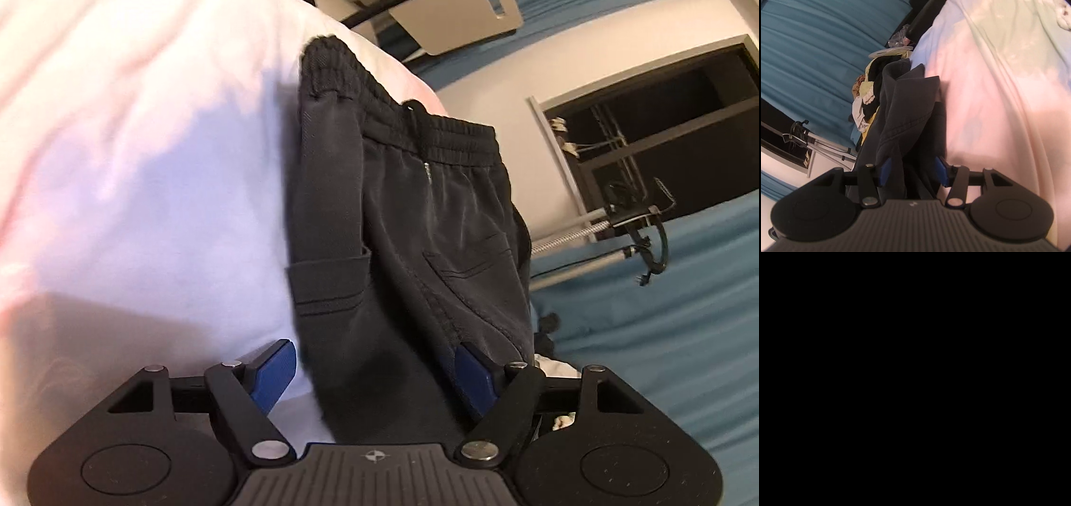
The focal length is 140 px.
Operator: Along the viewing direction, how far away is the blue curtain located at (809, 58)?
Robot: About 99.7 cm from the camera.
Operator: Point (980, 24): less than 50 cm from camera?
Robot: yes
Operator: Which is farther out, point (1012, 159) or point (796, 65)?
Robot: Probably point (796, 65).
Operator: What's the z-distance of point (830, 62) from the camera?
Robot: 110.6 cm, roughly.
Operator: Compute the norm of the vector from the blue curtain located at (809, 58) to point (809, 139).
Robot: 75.9 cm or so.
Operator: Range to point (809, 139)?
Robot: The depth is 100.9 cm.
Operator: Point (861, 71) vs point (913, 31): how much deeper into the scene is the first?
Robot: 59.1 cm, approximately.
